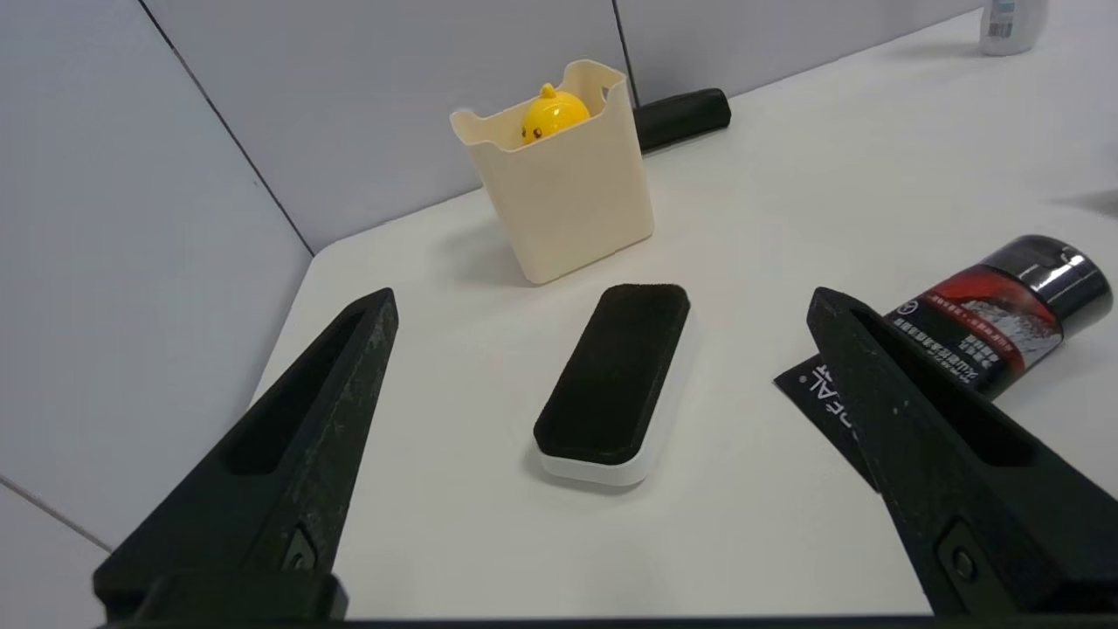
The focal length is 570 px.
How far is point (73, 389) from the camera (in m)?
0.310
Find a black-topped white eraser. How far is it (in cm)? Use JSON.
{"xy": [607, 418], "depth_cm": 27.4}
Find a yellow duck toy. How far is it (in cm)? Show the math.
Position in the image: (556, 110)
Endpoints: (523, 119), (576, 97)
Span in the image = sqrt((576 - 523)**2 + (119 - 97)**2) = 57 px
Physical span ~ 4.1 cm
Distance from the camera = focal length * physical span / span in the image = 570 * 4.1 / 57 = 41.0 cm
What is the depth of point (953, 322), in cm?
24.6
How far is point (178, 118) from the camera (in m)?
0.489
